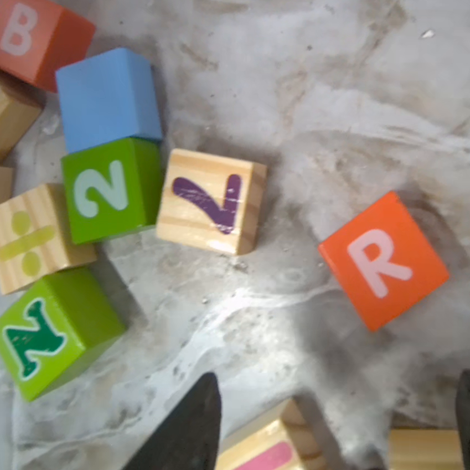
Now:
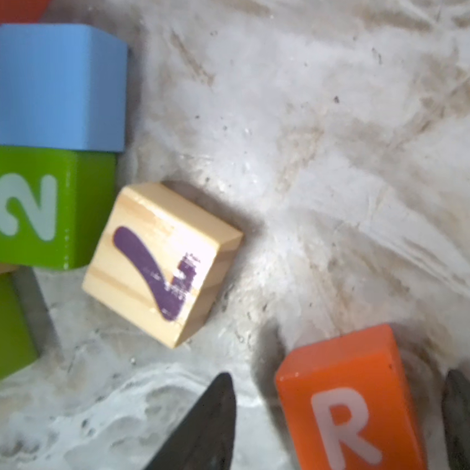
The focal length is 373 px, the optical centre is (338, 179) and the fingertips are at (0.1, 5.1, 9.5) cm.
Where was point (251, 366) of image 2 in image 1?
[296, 267]
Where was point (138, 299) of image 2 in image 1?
[200, 227]
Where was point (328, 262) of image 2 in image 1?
[335, 164]
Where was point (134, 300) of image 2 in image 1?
[197, 229]
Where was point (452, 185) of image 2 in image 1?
[407, 76]
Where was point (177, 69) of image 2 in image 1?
[190, 67]
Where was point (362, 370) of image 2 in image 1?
[380, 215]
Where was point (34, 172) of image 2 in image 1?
[103, 163]
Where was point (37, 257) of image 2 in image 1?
[116, 228]
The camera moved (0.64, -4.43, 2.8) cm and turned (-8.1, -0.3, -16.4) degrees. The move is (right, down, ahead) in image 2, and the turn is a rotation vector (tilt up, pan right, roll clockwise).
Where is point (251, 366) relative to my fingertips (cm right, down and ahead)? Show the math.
Match in image 1: (296, 267)
Lens distortion: small
Corrected for the turn = (296, 267) rotated by (8.1, 0.3, 16.4) degrees = (284, 199)
Shift in y = 199 - 366 = -167 px
Pixels from centre = 199 - 179 = 20 px
Depth = (focal length · move down - pixels from centre · move ahead) / shift = (373 · (-4.43) - 20 · 2.8) / (-167) = (-1652.39 - 56) / (-167) = -1708.39 / (-167) = 10.2 cm
Right of the camera ≈ -2.4 cm
Down from the camera ≈ 4.8 cm
From the fingertips = (right, down, depth) - fingertips = (-2.4, 4.8, 10.2) - (0.1, 5.1, 9.5) = (-2.5, -0.3, 0.7) cm
Would the fingertips close on that exact spot? maybe
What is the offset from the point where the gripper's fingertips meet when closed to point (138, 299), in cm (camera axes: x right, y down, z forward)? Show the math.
Match in image 1: (200, 227)
Lens distortion: small
Corrected for the turn = (200, 227) rotated by (8.1, 0.3, 16.4) degrees = (202, 134)
Shift in y = 134 - 299 = -165 px
Pixels from centre = 134 - 179 = -45 px
Depth = (focal length · move down - pixels from centre · move ahead) / shift = (373 · (-4.43) - (-45) · 2.8) / (-165) = (-1652.39 - (-126)) / (-165) = -1526.39 / (-165) = 9.3 cm
Right of the camera ≈ -5.0 cm
Down from the camera ≈ 2.8 cm
From the fingertips = (right, down, depth) - fingertips = (-5.0, 2.8, 9.3) - (0.1, 5.1, 9.5) = (-5.1, -2.3, -0.2) cm
Would the fingertips close on that exact spot? no
